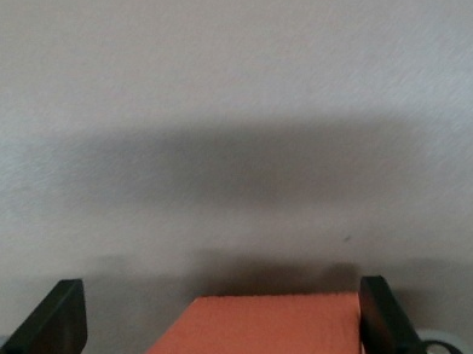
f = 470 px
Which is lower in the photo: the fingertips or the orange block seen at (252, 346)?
the orange block seen at (252, 346)

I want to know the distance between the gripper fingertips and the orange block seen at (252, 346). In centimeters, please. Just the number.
3.8

